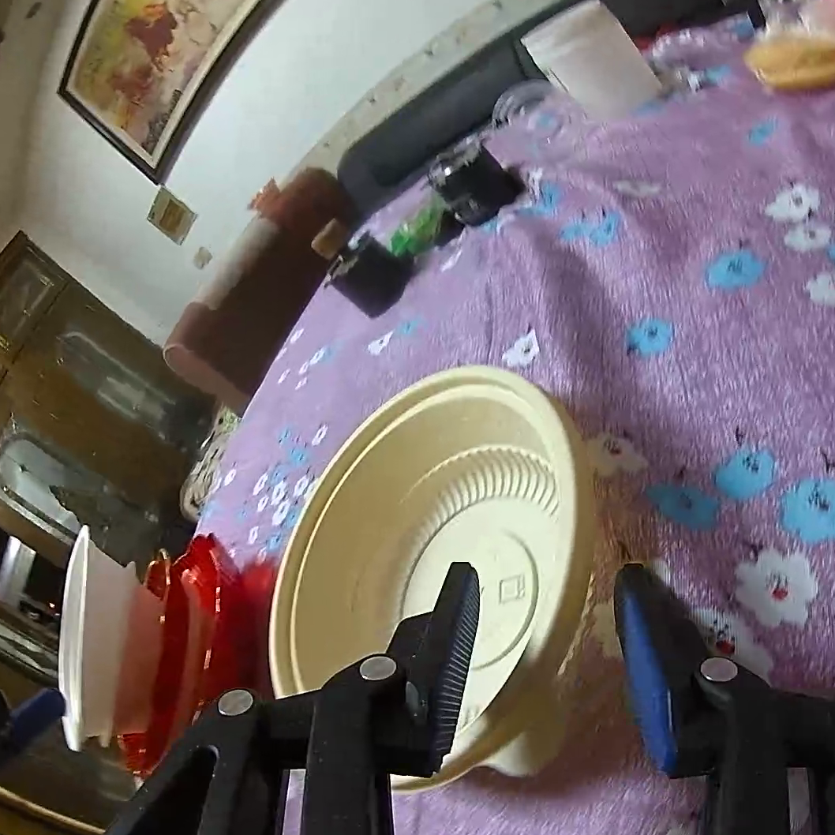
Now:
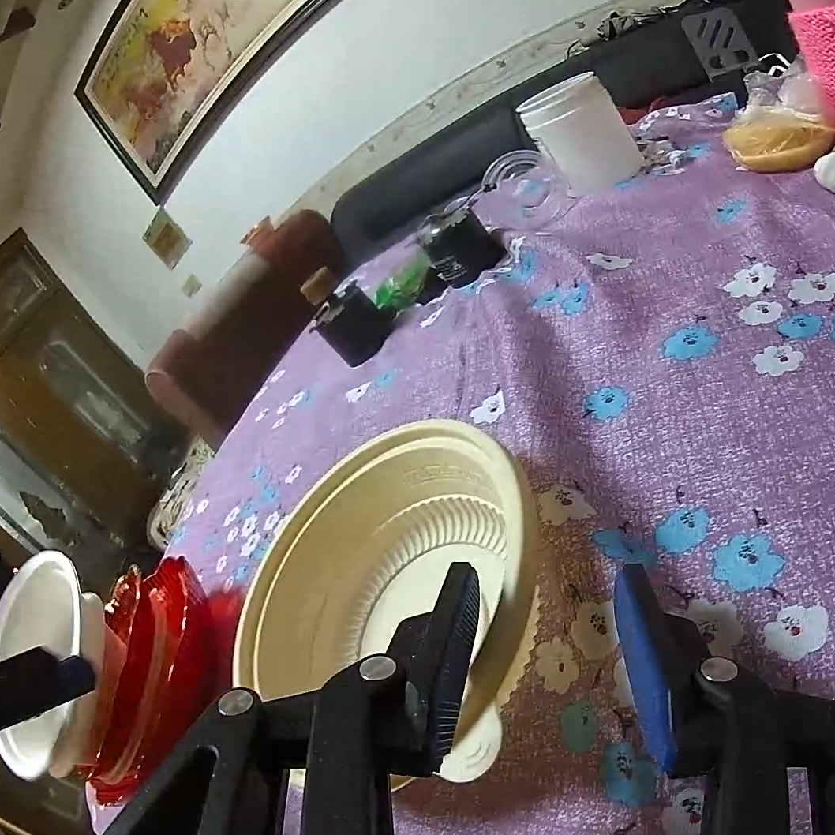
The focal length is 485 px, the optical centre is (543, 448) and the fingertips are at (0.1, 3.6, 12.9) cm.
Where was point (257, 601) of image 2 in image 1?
[290, 575]
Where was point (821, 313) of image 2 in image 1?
out of view
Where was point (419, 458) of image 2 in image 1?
[450, 409]
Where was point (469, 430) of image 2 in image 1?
[502, 375]
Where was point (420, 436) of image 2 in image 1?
[448, 386]
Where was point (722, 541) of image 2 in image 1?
[790, 486]
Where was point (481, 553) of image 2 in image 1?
[527, 508]
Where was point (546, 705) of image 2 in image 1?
[606, 672]
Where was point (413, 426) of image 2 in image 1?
[441, 376]
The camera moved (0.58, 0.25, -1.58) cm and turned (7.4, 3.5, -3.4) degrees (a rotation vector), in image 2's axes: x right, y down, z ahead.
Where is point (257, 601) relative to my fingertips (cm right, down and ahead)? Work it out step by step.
In image 1: (290, 575)
Lens distortion: too large to triangulate
Estimated depth ≈ 17.8 cm
Right of the camera ≈ -12.5 cm
Down from the camera ≈ 6.7 cm
From the fingertips = (right, down, depth) - fingertips = (-12.5, 6.7, 17.8) - (0.1, 3.6, 12.9) = (-12.6, 3.1, 4.9) cm
If I closed now, would that point be between the fingertips? no
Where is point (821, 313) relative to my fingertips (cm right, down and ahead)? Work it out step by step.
In image 1: out of view, so can't triangulate
Estimated depth ≈ 18.1 cm
Right of the camera ≈ 12.2 cm
Down from the camera ≈ -5.9 cm
From the fingertips = (right, down, depth) - fingertips = (12.2, -5.9, 18.1) - (0.1, 3.6, 12.9) = (12.1, -9.5, 5.2) cm
If I closed now, would that point be between the fingertips? no
